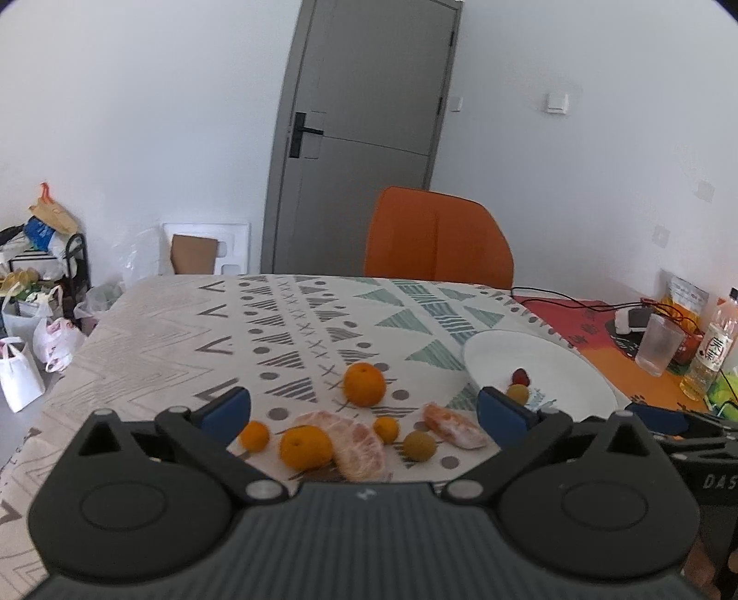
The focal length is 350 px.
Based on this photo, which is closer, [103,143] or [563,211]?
[563,211]

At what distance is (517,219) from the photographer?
121.6 cm

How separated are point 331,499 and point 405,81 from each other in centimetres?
198.2

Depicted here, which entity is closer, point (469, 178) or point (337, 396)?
point (337, 396)

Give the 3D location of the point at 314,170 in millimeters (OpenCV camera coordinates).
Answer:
(-259, -690, 1610)

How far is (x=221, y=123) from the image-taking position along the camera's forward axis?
1.39 m

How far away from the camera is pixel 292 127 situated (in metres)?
1.49

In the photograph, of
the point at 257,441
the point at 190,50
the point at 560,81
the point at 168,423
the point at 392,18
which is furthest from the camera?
the point at 392,18

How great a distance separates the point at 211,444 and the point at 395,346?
0.35 m

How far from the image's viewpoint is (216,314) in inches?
16.14

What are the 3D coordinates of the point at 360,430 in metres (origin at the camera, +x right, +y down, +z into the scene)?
(-0.004, 0.095, 0.258)

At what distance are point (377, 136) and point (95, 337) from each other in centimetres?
167.3

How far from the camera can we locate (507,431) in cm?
10.9

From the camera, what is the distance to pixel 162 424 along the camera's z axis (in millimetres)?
78

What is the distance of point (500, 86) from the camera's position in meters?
1.23

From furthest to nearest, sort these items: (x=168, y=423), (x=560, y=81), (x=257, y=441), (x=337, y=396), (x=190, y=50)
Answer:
1. (x=190, y=50)
2. (x=560, y=81)
3. (x=337, y=396)
4. (x=257, y=441)
5. (x=168, y=423)

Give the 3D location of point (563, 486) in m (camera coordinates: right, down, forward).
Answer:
(0.040, 0.036, 0.054)

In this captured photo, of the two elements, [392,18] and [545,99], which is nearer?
[545,99]

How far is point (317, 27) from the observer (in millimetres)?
1303

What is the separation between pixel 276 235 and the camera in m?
1.67

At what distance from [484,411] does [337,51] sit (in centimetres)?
186.9

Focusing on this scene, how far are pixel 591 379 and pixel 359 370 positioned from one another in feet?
0.96

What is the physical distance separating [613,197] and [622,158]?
0.427 ft
